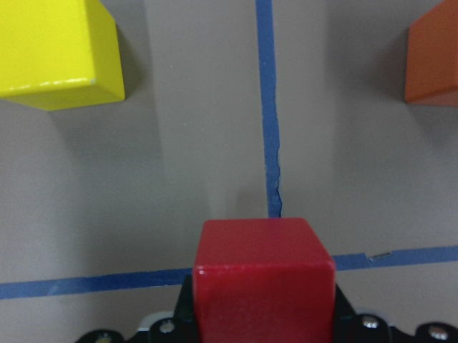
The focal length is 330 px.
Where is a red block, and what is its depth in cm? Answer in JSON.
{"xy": [262, 271], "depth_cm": 12.1}
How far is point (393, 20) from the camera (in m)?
0.200
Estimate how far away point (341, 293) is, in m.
0.141
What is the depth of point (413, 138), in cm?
20.4
